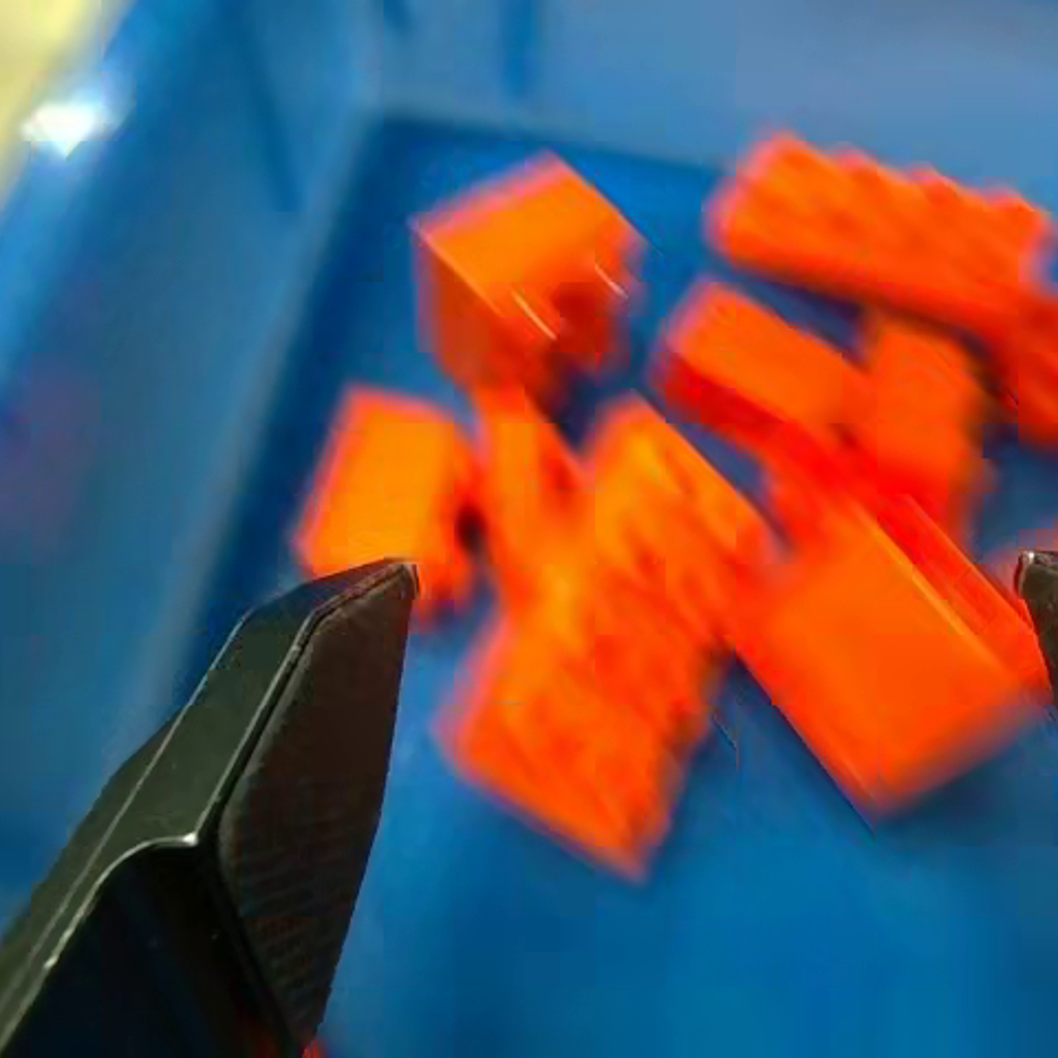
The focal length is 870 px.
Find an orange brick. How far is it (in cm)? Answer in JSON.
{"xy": [391, 490], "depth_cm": 13.8}
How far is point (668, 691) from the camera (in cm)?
12.9
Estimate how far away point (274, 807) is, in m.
0.06
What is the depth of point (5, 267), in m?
0.10
